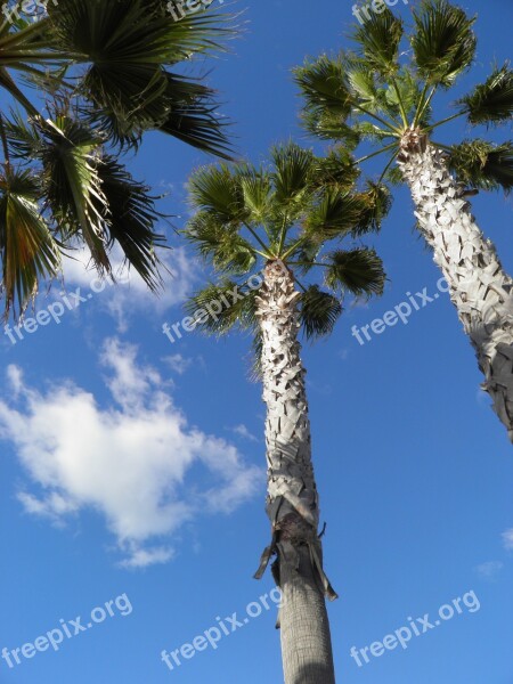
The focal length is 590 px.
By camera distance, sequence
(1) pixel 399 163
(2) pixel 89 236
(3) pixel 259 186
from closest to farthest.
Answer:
(2) pixel 89 236
(1) pixel 399 163
(3) pixel 259 186

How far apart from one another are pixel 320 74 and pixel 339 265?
2.67 meters

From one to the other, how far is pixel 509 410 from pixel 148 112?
353 cm

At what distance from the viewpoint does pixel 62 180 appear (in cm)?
516

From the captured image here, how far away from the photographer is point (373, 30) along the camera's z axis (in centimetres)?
697

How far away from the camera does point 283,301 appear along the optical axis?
22.6 ft

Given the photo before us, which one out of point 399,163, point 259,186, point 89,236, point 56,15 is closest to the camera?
point 56,15

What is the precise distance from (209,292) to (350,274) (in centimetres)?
216

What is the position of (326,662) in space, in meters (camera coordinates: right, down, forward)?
(0.52, 2.36, 4.37)

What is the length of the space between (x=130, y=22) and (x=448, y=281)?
10.4ft

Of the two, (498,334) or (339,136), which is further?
(339,136)

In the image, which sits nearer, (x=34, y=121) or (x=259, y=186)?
(x=34, y=121)

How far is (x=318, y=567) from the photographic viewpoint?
4.90m

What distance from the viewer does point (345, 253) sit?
8844mm

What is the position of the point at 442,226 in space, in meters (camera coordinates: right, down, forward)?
(1.69, -1.05, 5.39)

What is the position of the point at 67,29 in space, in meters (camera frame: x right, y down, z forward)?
(-1.26, -2.09, 3.97)

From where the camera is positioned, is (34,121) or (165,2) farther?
(34,121)

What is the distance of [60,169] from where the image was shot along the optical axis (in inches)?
202

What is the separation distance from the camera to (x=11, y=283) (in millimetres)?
5227

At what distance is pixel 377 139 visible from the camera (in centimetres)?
818

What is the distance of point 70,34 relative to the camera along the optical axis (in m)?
4.00

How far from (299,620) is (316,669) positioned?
1.17 ft

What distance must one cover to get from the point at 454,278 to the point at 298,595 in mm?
2880
